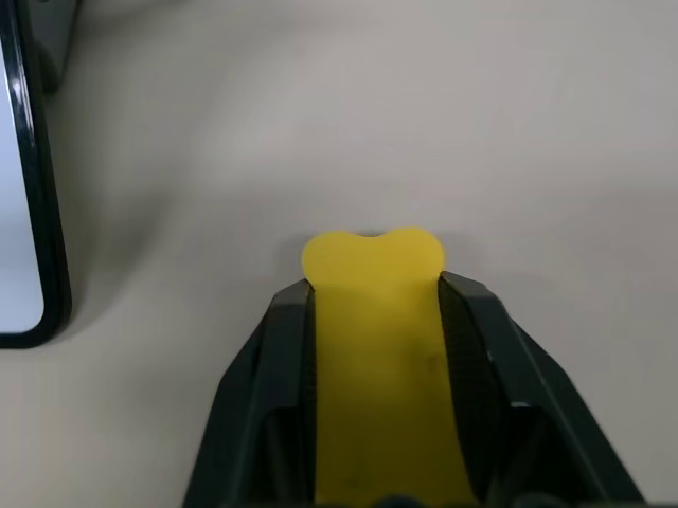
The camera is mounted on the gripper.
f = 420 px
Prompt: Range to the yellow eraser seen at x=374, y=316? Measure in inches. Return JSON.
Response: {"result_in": 4}

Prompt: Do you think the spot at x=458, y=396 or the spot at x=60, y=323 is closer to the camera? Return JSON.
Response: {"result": "spot at x=458, y=396"}

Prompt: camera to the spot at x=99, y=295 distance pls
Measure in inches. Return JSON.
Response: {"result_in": 4}

